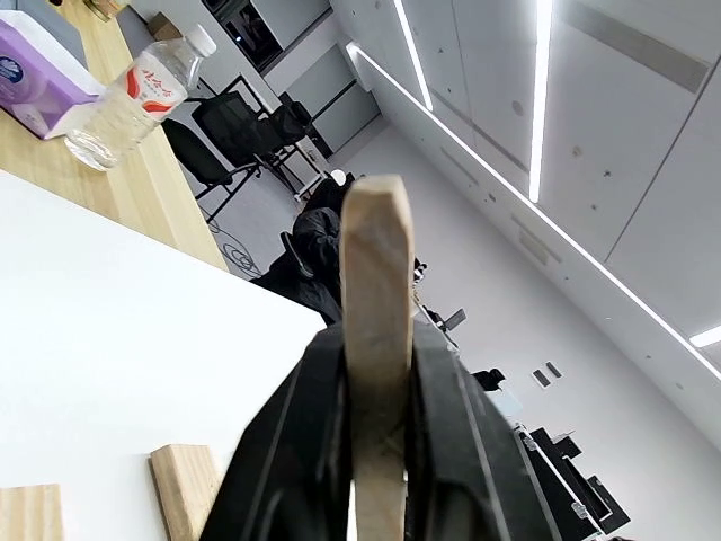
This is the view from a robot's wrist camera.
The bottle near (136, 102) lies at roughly 41.9 cm from the camera.
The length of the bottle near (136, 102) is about 22.7 cm.
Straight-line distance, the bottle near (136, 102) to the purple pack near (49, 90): 8.6 cm.
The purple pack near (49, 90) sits 37.7 cm from the camera.
